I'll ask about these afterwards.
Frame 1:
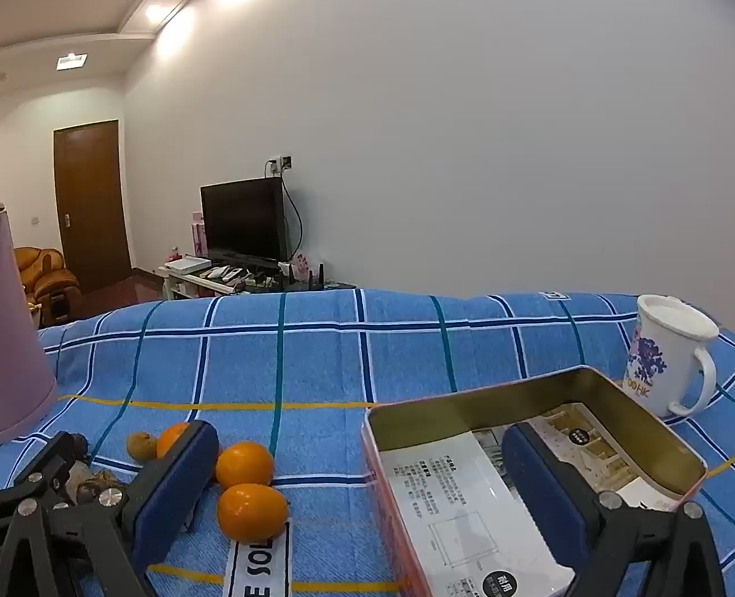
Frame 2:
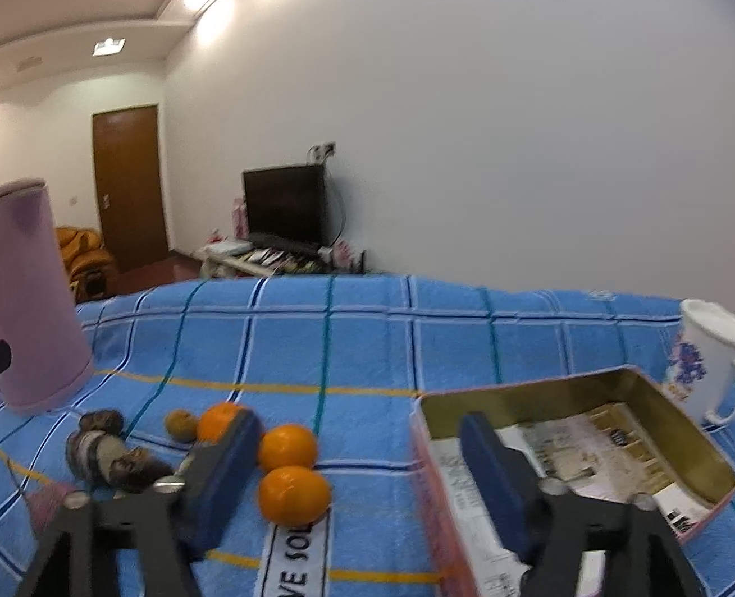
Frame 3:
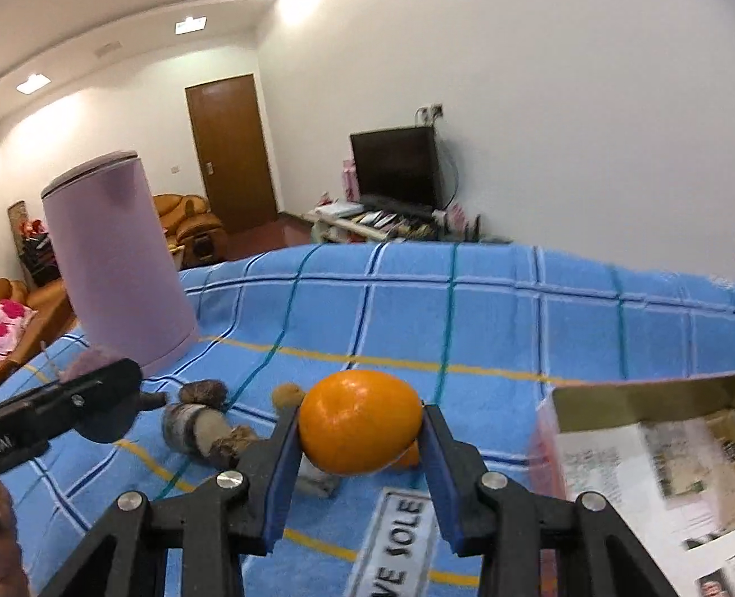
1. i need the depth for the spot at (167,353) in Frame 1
approximately 29.9 cm
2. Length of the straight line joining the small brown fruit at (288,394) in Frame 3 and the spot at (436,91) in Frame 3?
approximately 179.1 cm
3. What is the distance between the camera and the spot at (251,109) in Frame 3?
approximately 377.8 cm
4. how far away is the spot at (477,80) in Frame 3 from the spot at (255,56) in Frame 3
approximately 365.9 cm
